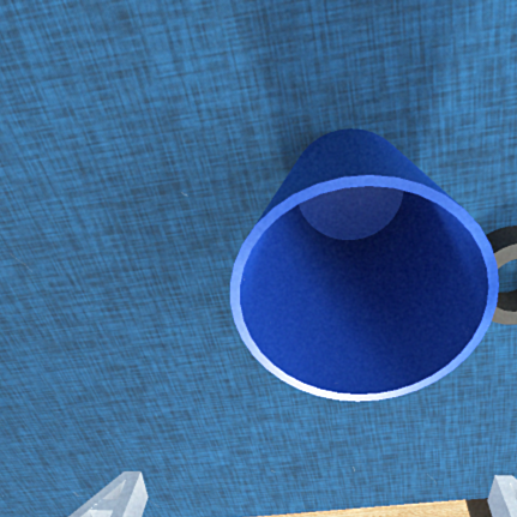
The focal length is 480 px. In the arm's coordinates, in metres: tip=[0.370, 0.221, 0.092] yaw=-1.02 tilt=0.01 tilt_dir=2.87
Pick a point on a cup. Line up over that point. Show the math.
Cup: pixel (362, 275)
Where the gripper would land: (320, 343)
Error right in the picture ≈ 0.019 m
Error up in the picture ≈ 0.005 m
Picture right, in the arm's axes = (cos(yaw), sin(yaw)) = (cos(-1.02), sin(-1.02)) = (0.523, -0.852)
Picture up, in the arm's axes = (-sin(yaw), cos(yaw)) = (0.852, 0.523)
Move = error right · picture right + error up · picture up = 0.019 · (0.523, -0.852) + 0.005 · (0.852, 0.523) = (0.014, -0.014) m
Target = tip + move = (0.370, 0.221) + (0.014, -0.014) = (0.384, 0.207) m
Distance to move = √(0.014² + (-0.014)²) = 0.01980 m
Lined up before moving (within 0.02 m)? 0.01980 < 0.02, so yes
